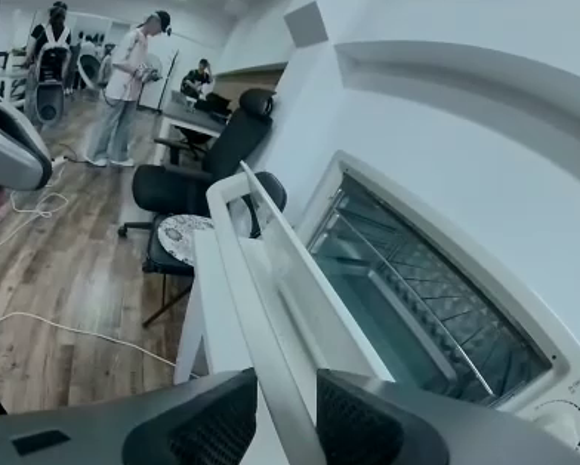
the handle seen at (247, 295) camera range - 0.119 m.
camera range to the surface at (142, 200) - 1.030 m.
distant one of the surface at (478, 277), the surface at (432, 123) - The surface at (432, 123).
